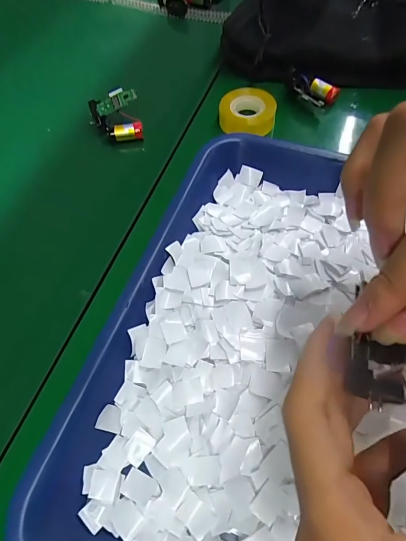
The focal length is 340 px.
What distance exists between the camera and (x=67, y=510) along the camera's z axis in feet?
0.630

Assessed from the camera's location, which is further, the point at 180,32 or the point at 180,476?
the point at 180,32

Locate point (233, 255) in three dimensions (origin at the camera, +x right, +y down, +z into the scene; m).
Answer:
(0.023, -0.012, 0.254)

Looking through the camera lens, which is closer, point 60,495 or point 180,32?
point 60,495

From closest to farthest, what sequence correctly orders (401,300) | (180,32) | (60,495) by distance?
(401,300) < (60,495) < (180,32)

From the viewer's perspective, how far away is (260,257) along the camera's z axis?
245mm

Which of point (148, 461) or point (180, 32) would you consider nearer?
point (148, 461)

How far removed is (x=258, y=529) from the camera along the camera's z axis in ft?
0.606

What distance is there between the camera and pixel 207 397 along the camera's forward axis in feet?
0.718

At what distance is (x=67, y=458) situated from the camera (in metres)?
0.193

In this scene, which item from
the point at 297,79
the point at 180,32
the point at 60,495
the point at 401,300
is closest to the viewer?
the point at 401,300

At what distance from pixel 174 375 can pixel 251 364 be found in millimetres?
52

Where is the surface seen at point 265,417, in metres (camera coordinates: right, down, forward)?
(0.039, 0.090, 0.207)

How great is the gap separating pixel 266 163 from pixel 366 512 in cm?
26.2

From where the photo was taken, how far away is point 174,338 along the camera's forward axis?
0.741 ft

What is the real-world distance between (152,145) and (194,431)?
1.582 ft

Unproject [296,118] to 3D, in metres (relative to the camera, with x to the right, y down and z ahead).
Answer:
(0.104, -0.168, 0.371)

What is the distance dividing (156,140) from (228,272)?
402mm

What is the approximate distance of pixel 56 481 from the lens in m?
0.188

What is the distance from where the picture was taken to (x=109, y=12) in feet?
1.550

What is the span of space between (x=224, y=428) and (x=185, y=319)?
2.89 inches

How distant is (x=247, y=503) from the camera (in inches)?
7.49

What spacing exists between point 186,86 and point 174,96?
2.5 cm
